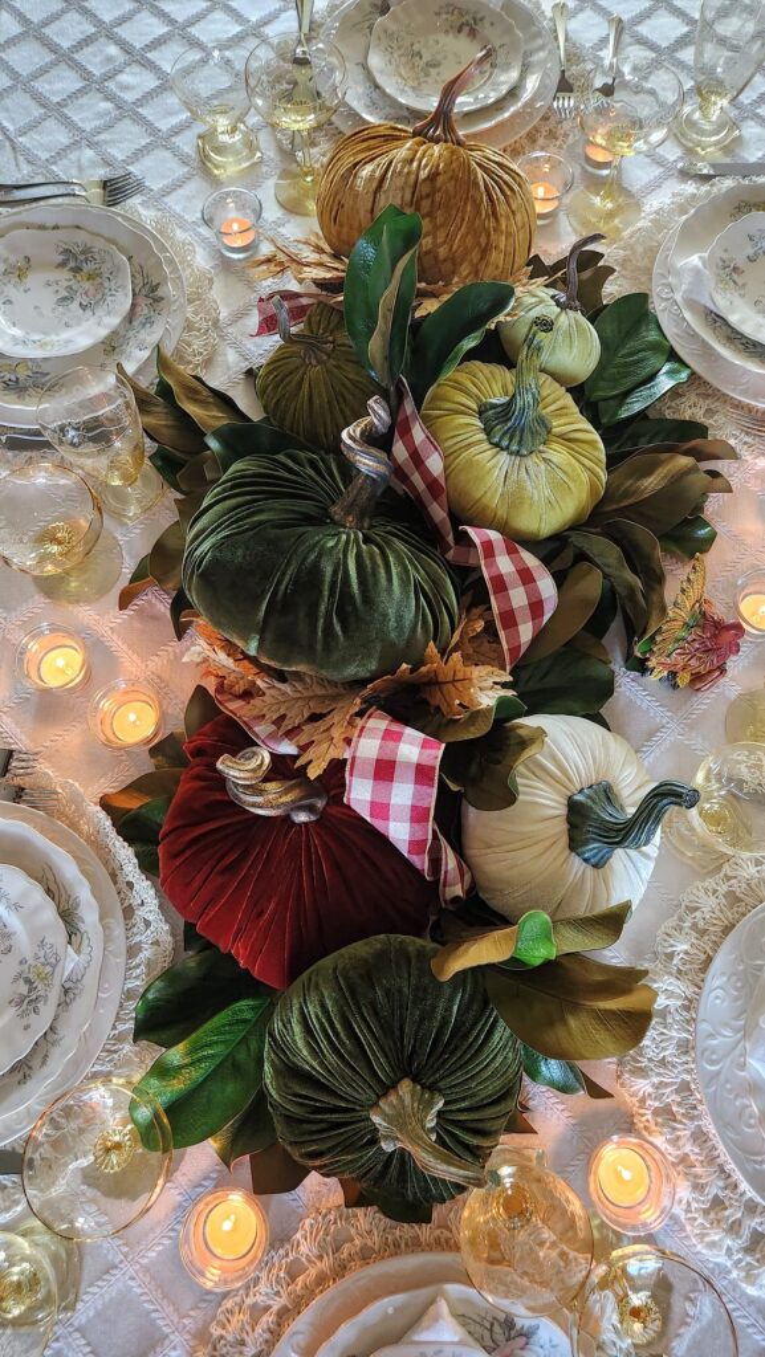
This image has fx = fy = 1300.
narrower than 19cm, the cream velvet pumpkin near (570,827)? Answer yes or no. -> yes
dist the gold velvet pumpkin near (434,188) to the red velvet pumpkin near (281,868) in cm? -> 50.5cm
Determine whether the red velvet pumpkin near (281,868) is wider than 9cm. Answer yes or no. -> yes
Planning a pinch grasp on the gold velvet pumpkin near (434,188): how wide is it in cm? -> 16.6cm
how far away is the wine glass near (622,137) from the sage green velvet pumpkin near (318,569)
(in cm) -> 70.3cm
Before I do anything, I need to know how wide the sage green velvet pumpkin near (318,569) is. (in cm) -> 16.8cm
